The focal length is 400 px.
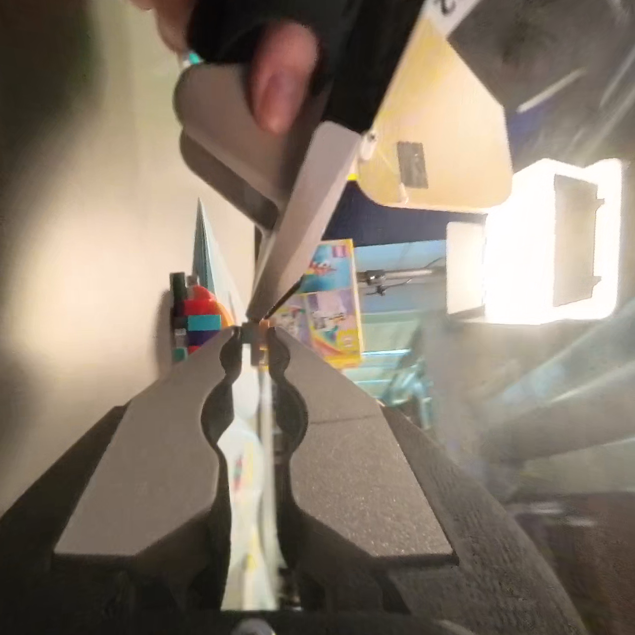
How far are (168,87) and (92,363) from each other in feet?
0.582

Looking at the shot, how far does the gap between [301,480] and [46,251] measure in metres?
0.089

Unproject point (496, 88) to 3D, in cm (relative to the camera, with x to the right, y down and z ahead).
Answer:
(7.6, -9.9, 21.0)

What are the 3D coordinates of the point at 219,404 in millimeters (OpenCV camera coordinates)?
(-26, 23, 98)

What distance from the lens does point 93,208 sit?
12.8 cm

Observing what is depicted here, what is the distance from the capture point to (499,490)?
4.553 m

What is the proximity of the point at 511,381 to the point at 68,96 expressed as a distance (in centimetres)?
492.8

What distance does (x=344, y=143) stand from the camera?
5.13 inches

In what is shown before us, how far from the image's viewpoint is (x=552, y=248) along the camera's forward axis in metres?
0.599

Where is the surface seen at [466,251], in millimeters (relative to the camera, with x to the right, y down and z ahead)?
(282, -118, 878)

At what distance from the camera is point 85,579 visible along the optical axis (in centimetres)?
5.2

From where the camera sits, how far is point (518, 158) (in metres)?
2.123

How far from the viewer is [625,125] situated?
10.066 feet

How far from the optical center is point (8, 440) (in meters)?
0.078

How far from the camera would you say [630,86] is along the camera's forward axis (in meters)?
2.839
